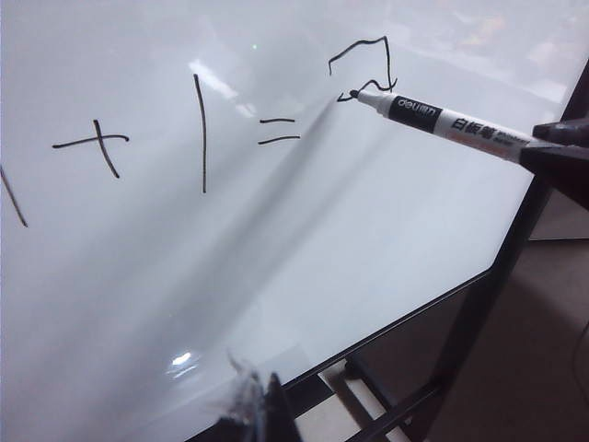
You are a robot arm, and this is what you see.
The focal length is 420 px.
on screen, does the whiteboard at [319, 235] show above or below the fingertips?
above
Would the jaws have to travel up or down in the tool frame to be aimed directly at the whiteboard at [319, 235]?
down
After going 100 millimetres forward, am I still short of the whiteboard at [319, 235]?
yes
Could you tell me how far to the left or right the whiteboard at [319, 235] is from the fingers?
2.1 centimetres to the right
